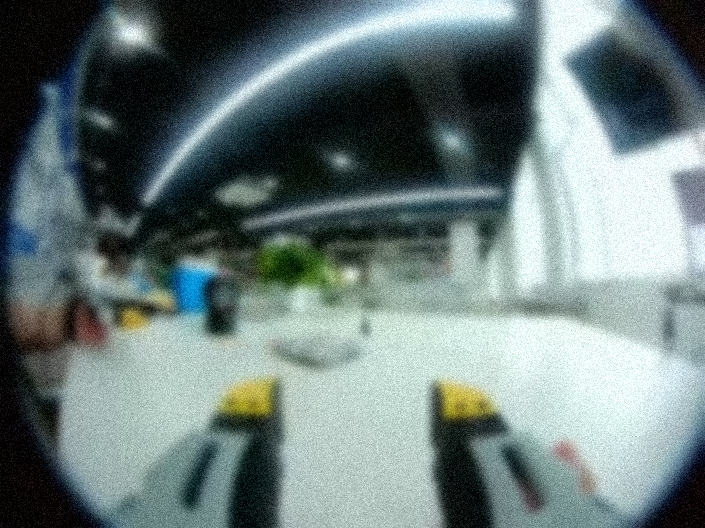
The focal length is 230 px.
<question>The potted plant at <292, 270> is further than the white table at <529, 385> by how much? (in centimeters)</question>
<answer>71.3</answer>
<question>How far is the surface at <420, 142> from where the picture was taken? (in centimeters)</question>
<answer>275.2</answer>
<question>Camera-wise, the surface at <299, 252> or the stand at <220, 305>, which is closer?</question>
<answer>stand at <220, 305></answer>
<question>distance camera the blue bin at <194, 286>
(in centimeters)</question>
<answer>65.3</answer>
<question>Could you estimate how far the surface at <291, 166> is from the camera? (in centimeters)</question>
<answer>337.8</answer>
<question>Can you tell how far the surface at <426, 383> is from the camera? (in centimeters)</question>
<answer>28.2</answer>
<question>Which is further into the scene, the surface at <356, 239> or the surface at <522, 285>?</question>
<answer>surface at <356, 239></answer>
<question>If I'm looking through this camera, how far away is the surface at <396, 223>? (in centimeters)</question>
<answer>511.8</answer>
